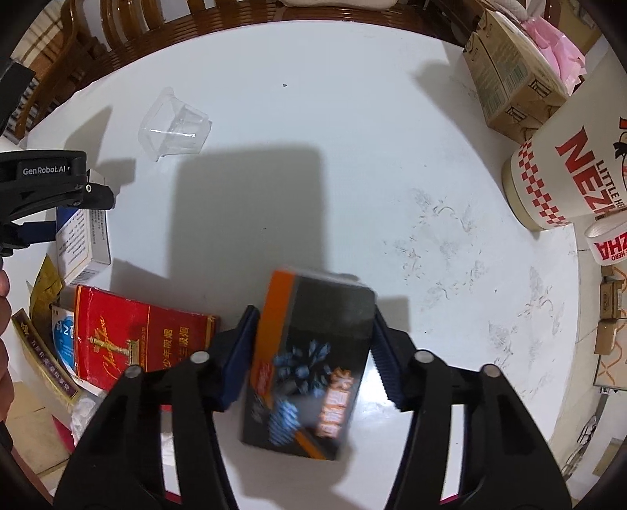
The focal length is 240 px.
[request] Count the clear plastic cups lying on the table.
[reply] There is one clear plastic cup on the table.
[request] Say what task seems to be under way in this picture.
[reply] Picking up or moving a box
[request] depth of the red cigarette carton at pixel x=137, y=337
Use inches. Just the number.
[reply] 3.7
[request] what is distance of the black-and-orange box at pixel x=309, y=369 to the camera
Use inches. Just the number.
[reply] 3.6
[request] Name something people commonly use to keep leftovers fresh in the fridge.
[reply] An airtight container
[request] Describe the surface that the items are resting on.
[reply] The items are on a smooth white tabletop with a rounded edge.
